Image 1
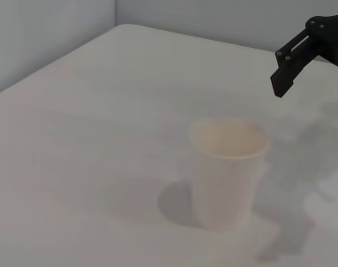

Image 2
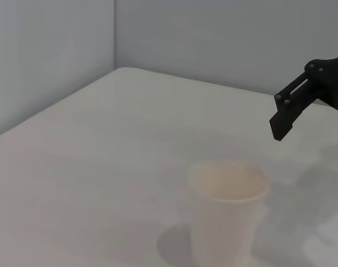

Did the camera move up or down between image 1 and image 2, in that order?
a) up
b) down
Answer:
a
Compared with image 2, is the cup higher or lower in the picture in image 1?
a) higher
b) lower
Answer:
a
